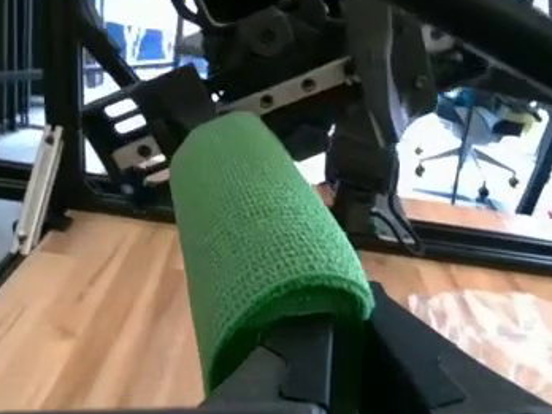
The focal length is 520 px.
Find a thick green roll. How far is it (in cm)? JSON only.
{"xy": [270, 254], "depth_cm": 9.1}
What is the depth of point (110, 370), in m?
0.423
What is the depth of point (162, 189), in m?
0.246
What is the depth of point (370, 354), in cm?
8.3
